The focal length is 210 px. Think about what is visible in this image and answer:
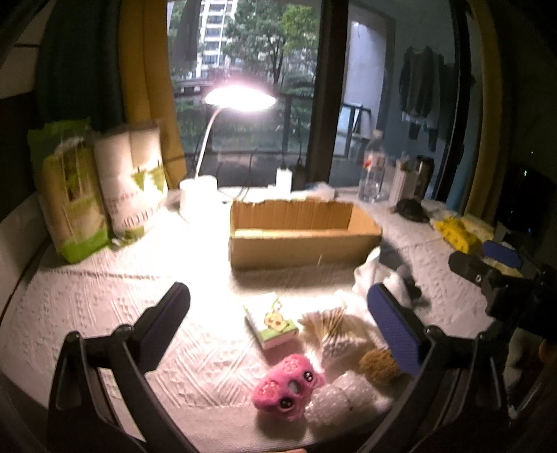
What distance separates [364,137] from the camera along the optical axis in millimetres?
2101

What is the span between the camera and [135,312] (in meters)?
0.228

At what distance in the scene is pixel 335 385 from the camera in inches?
6.22

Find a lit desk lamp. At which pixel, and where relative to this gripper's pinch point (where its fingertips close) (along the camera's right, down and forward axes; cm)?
(240, 99), offset (-6.2, -24.6, 18.2)

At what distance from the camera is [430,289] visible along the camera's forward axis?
1.009 ft

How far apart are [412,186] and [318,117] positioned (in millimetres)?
386

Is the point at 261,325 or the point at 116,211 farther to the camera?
the point at 116,211

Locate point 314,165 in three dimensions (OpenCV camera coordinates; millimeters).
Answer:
(126, -200, 691)

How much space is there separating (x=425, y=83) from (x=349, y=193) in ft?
4.479

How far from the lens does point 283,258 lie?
13.03 inches

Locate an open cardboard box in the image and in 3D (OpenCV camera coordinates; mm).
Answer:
[303, 240], at (39, 23, 311)

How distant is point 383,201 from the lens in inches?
25.08

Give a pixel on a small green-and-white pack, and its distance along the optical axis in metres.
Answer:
[272,325], 0.223 metres

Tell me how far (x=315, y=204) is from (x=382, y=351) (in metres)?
0.306

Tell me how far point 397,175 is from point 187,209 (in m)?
0.614

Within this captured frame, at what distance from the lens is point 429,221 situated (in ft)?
1.716

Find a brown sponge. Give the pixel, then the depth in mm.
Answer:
(377, 365), 175 mm

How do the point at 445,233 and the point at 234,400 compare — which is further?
the point at 445,233

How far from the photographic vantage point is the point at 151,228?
39.4cm

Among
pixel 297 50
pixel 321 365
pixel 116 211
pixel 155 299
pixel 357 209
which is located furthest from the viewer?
pixel 297 50

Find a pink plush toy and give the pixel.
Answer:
(287, 383)

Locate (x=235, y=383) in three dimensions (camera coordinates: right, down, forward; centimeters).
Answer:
(-4.3, 16.7, 17.7)

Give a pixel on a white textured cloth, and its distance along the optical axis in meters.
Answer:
(104, 307), 0.216 meters
